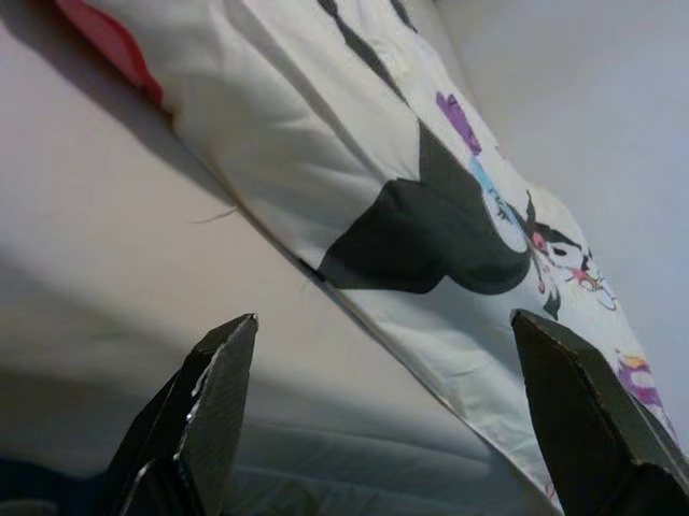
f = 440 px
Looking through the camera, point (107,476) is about seven centimetres away.
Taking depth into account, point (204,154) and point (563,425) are twenty-one centimetres apart.
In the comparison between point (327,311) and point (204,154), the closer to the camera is point (204,154).
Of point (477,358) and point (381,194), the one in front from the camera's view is point (381,194).
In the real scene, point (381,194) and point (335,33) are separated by nine centimetres, point to point.
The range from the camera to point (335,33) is twenty-three centimetres.
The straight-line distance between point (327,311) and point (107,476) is twenty-one centimetres.
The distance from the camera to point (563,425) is eight centimetres.
